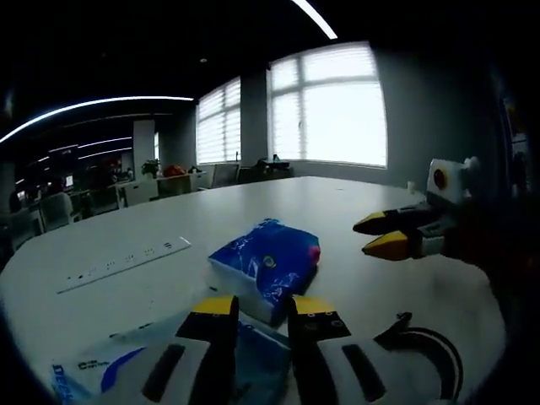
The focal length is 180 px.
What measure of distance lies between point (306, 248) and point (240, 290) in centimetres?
10.4

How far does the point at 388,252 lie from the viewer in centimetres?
14.3

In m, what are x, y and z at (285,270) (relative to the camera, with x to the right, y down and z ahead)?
(0.020, 0.064, 0.192)

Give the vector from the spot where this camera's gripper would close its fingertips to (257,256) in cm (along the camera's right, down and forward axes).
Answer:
(-0.9, -0.4, 6.7)

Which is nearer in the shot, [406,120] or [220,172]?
[406,120]

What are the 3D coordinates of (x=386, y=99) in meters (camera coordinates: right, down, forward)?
(1.469, -1.417, 1.507)

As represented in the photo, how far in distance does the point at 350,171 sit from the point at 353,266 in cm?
219.9

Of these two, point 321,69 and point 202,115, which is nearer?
point 321,69

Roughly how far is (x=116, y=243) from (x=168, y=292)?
0.831ft

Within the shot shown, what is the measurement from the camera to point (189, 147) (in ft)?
14.91

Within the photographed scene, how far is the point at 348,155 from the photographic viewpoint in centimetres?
217.3

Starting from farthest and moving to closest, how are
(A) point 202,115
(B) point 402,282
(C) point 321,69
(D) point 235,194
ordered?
(A) point 202,115
(C) point 321,69
(D) point 235,194
(B) point 402,282

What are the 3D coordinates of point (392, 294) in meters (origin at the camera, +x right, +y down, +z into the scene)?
(0.164, 0.107, 0.173)

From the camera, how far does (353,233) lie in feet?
1.22

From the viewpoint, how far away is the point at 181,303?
0.571 feet

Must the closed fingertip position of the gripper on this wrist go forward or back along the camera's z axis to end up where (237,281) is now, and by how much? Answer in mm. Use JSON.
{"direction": "forward", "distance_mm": 42}

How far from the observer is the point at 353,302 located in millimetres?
177

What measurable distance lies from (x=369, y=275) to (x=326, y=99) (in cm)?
272.3

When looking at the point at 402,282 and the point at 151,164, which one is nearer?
the point at 402,282

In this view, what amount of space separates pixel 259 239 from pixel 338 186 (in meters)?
1.01

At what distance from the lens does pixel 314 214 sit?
503mm

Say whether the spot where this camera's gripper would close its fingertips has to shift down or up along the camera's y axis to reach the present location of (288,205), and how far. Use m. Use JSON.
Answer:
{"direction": "up", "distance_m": 0.077}

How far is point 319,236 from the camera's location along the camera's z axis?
1.193ft

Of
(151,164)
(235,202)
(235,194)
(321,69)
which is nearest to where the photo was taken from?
(235,202)

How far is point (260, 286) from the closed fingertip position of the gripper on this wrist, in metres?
0.04

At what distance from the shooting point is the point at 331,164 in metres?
2.31

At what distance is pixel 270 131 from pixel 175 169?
1.87 m
